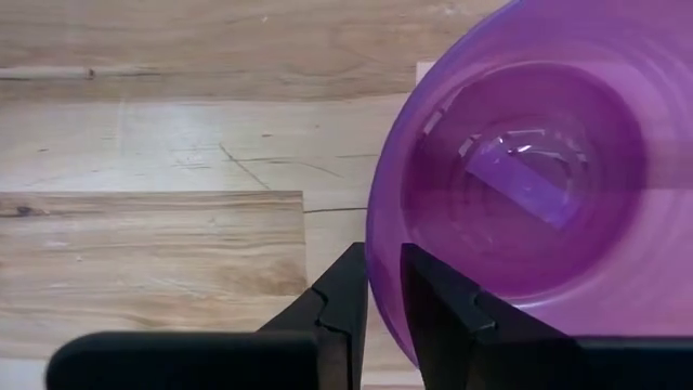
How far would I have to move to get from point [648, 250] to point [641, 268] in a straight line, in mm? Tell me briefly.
About 8 millimeters.
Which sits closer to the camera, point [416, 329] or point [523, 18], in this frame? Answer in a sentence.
Point [416, 329] is closest.
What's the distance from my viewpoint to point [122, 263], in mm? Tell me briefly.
Depth: 142 millimeters.
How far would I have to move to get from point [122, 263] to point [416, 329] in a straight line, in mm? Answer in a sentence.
The distance is about 124 millimeters.
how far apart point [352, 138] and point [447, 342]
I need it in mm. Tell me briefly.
Roughly 81 millimeters in a straight line.
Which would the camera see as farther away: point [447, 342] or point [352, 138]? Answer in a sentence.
Point [352, 138] is further.
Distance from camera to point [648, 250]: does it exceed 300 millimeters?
no
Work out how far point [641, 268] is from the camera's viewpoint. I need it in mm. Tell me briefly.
Roughly 140 millimeters.
